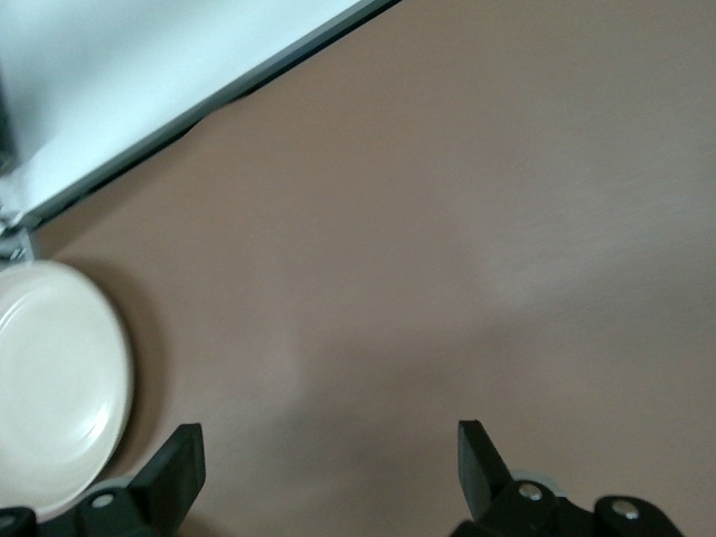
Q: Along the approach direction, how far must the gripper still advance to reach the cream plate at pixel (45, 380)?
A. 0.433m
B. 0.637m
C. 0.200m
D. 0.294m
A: C
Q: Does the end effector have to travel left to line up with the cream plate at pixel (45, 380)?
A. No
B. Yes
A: B
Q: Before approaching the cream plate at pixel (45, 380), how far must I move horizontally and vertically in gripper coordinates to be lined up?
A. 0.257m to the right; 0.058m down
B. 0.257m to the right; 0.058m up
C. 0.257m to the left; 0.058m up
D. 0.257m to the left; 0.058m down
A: D
